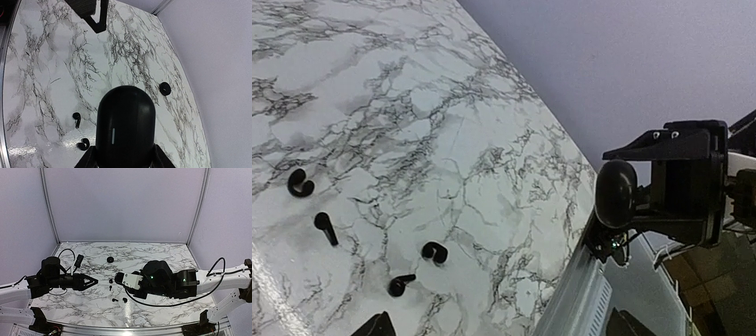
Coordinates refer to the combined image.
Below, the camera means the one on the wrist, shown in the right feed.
**Question:** how far in front of the tool tip is the earbuds located at (326, 227), along the approach
Use inches. Tell me briefly.
**Answer:** Approximately 5.2 inches.

**Question:** Is the earbuds located at (326, 227) right of the gripper or left of it? Tell me briefly.
**Answer:** It's left for the earbuds located at (326, 227).

